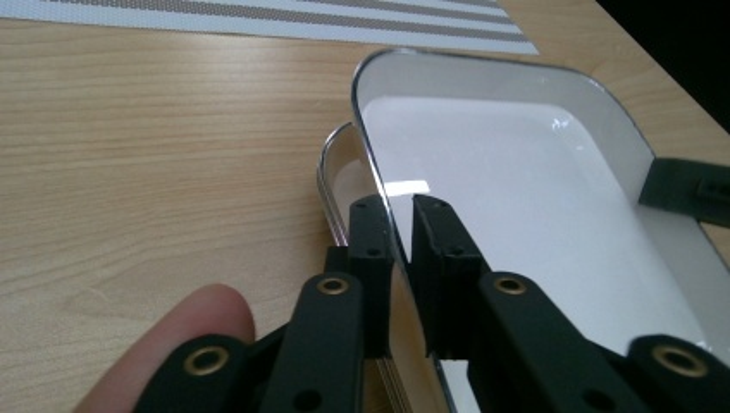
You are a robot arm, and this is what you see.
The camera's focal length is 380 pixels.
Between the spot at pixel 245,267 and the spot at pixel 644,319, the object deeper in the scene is the spot at pixel 644,319.
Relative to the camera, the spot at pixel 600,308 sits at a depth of 0.154 m.
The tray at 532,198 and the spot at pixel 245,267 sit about 0.128 m from each other.
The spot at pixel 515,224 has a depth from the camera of 0.162 m.
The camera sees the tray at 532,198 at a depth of 0.170 m.
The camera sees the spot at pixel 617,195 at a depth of 0.182 m.
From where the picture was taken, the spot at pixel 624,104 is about 0.302 m away.
